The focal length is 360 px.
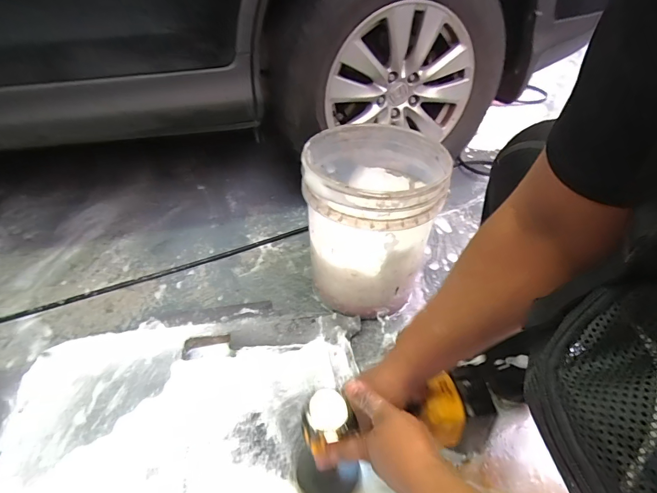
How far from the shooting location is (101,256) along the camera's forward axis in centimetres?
100.4

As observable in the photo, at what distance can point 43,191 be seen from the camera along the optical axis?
1198 millimetres

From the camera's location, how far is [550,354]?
7.85 inches

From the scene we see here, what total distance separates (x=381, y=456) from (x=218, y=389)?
1.362ft

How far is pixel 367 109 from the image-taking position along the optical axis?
3.470 ft

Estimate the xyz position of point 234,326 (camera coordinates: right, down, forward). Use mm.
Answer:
(-208, 176, 799)

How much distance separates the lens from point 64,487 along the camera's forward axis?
0.557 metres

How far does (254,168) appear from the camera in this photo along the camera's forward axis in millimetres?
1361

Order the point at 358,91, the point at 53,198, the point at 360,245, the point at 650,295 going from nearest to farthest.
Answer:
1. the point at 650,295
2. the point at 360,245
3. the point at 358,91
4. the point at 53,198

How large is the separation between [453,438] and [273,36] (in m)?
0.987

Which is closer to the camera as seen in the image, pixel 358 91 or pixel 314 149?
pixel 314 149

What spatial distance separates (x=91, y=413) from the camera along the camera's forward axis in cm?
63.8

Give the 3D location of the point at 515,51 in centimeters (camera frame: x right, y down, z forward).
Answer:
(59.2, -61.8, 114.9)

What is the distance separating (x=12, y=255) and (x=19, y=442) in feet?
2.032

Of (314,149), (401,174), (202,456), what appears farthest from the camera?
(401,174)

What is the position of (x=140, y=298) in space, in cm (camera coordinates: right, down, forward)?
(-46.6, 12.8, 90.0)

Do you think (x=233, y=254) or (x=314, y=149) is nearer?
(x=314, y=149)

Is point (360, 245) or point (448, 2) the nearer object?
point (360, 245)

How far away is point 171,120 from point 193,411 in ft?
2.151

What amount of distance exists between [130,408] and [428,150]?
0.779 meters

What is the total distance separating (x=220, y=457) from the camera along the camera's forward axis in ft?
1.935

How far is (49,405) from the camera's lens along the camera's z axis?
0.652 metres

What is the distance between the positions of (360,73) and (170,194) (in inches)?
28.74
